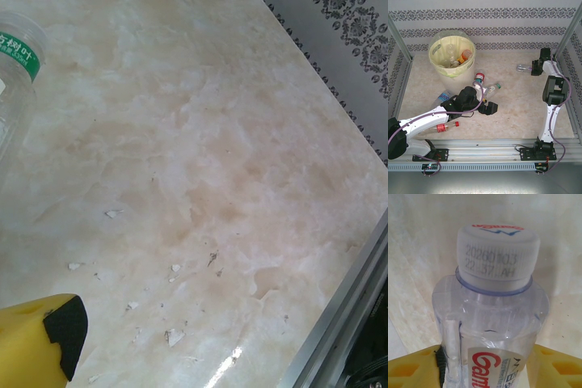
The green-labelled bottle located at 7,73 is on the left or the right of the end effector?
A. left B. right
A.
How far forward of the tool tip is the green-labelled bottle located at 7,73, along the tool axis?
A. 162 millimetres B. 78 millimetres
A.
